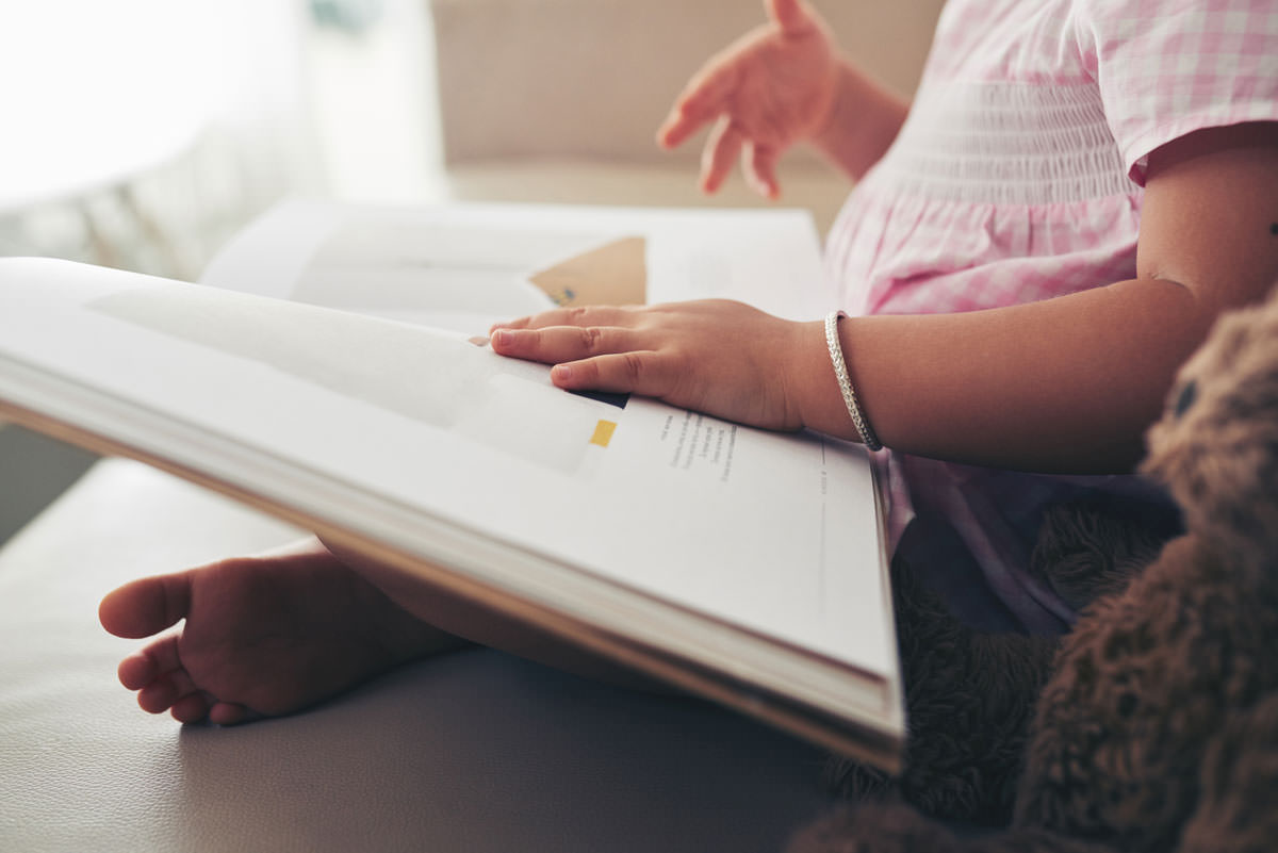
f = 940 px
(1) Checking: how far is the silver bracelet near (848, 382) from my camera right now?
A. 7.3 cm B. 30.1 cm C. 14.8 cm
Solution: B. 30.1 cm
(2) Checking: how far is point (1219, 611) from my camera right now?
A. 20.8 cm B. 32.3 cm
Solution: A. 20.8 cm
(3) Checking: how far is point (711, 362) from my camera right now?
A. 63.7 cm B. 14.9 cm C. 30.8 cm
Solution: C. 30.8 cm
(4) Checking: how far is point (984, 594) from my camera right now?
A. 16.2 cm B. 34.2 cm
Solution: B. 34.2 cm
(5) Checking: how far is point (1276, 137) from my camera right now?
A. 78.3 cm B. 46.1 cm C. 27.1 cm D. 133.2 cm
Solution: C. 27.1 cm
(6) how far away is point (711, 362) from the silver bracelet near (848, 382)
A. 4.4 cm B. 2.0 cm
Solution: A. 4.4 cm
